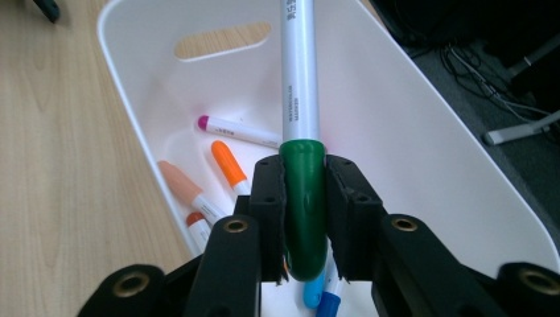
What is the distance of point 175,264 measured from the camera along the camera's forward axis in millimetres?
239

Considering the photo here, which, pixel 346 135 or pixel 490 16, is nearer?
pixel 346 135

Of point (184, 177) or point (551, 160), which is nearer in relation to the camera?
point (184, 177)

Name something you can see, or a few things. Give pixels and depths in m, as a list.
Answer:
- marker (300, 79): 0.113 m

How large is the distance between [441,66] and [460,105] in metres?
0.262

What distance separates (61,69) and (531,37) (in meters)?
2.270

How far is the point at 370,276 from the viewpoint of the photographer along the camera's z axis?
0.262 ft

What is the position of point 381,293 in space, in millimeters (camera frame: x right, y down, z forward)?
(26, 34, 73)

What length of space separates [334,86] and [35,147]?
10.68 inches

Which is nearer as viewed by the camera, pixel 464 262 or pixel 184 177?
pixel 464 262

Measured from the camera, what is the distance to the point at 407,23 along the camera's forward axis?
4.921 feet

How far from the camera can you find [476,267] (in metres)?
0.209

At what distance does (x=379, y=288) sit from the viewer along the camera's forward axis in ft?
0.241

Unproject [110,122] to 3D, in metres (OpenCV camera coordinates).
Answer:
(-0.162, -0.036, 0.274)

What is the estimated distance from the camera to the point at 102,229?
23.4 cm

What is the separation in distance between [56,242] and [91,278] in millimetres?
40

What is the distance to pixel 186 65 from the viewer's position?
225 mm

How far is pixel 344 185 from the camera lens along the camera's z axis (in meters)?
0.084
